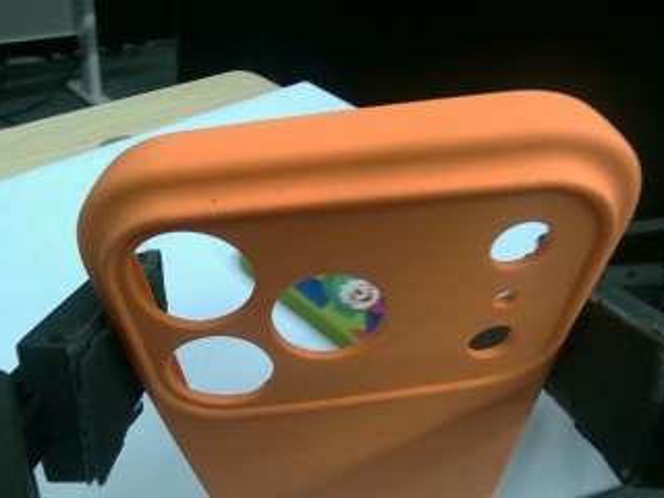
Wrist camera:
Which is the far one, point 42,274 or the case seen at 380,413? point 42,274
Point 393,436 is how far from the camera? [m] about 0.090 meters
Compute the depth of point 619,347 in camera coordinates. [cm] about 7.1 centimeters
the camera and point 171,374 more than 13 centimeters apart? nope
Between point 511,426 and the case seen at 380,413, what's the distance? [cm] about 2.9 centimeters
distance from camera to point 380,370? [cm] about 7.7 centimeters
